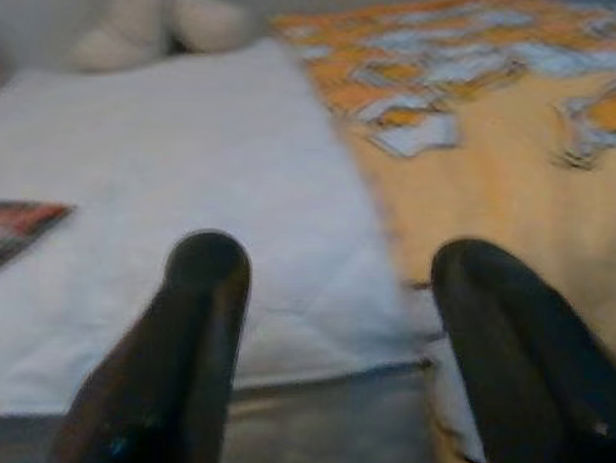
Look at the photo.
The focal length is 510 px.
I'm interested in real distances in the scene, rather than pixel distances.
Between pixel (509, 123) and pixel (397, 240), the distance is 25.0 cm.
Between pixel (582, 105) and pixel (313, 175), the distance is 35.6 cm.
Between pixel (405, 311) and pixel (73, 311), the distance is 30.6 cm.
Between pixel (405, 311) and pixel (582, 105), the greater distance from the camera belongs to pixel (582, 105).
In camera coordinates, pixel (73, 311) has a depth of 47.9 cm.
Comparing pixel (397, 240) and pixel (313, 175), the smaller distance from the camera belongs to pixel (397, 240).
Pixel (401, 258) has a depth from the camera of 47.6 cm.
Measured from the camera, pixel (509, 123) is 61.8 cm away.
